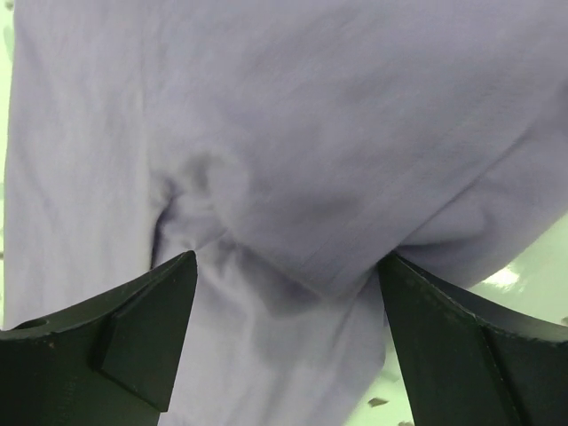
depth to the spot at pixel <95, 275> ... 207 millimeters
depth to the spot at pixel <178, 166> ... 157 millimeters
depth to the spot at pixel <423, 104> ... 118 millimeters
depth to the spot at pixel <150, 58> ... 152 millimeters
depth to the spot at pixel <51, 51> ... 166 millimeters
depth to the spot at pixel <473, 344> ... 73 millimeters
